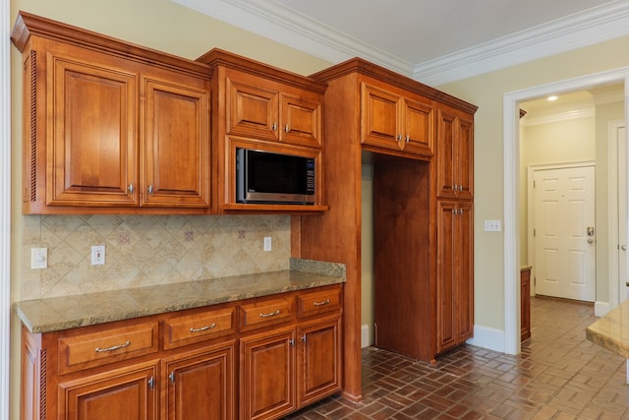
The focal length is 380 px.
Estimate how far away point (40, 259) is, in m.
2.16
